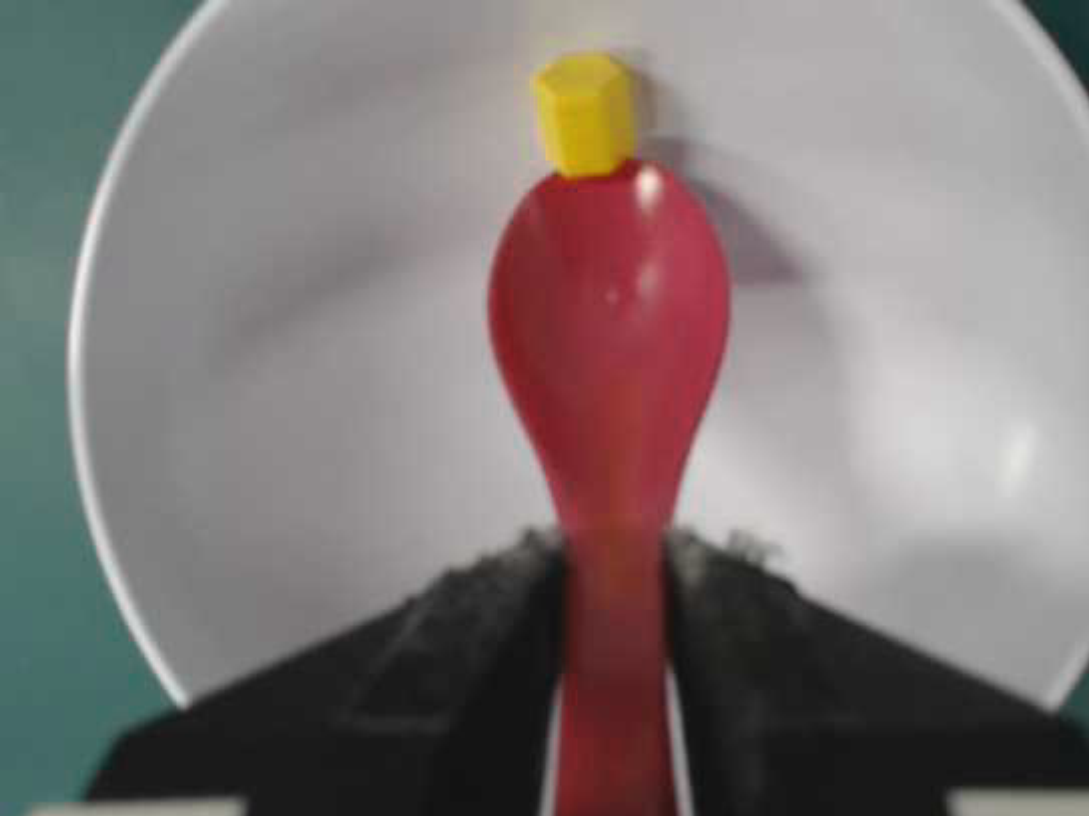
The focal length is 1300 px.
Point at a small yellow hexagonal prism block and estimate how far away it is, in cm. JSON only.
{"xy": [584, 115], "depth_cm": 18.9}
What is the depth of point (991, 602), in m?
0.194
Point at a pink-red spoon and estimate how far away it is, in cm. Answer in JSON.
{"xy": [608, 381], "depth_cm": 17.6}
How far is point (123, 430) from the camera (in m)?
0.189
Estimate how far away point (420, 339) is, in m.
0.227
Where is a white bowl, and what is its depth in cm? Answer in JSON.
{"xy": [945, 401], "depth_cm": 21.0}
